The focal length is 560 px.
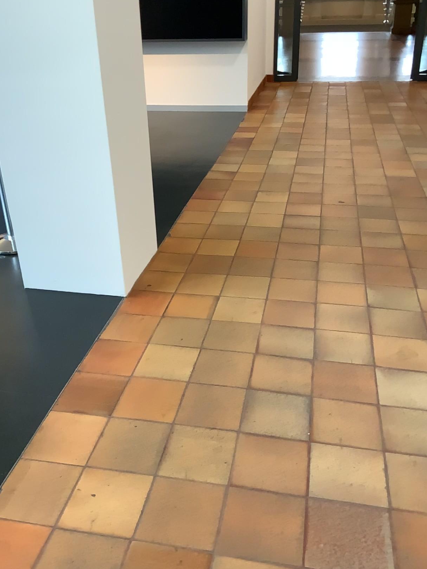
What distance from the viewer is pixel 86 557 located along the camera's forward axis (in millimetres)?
1646

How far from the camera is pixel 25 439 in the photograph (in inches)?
81.4

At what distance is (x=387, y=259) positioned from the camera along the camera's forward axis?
3318 mm

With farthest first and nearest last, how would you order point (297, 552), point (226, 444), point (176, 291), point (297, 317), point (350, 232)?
point (350, 232) → point (176, 291) → point (297, 317) → point (226, 444) → point (297, 552)

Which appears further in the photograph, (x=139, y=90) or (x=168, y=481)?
(x=139, y=90)

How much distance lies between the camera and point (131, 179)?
9.63ft

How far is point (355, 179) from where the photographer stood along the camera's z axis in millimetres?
4602

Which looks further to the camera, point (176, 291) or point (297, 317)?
point (176, 291)

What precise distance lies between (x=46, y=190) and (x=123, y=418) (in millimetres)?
1263

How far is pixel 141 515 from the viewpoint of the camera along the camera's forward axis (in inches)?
69.5

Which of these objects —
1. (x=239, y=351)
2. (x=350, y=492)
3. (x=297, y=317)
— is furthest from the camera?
(x=297, y=317)

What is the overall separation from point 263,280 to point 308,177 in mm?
1871

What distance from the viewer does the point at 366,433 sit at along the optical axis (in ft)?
6.76

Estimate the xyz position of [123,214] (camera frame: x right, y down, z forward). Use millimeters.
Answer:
(-466, -362, 2872)

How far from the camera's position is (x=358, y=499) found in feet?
5.93

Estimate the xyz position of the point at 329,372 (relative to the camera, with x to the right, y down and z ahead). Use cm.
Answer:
(48, 37, 238)

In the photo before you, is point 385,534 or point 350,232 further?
point 350,232

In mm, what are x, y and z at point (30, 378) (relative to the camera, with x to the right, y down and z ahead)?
(-774, 397, 2381)

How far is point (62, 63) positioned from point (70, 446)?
1.64 m

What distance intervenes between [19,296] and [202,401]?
1.34 m

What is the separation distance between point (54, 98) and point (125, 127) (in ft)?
1.29

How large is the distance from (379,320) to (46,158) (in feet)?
5.90

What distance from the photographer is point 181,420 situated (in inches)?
84.3
